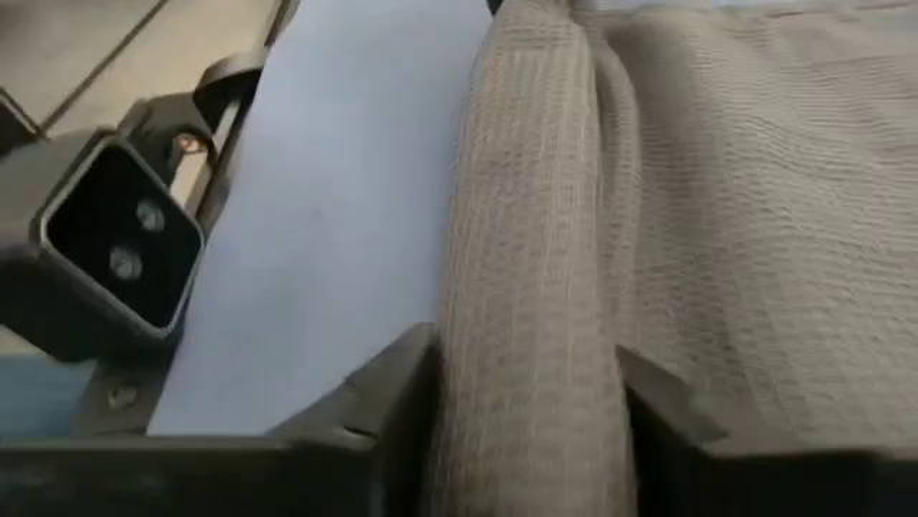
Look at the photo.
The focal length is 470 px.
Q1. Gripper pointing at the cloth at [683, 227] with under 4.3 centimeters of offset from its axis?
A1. No

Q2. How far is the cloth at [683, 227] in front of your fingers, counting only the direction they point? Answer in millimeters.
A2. 37 millimeters

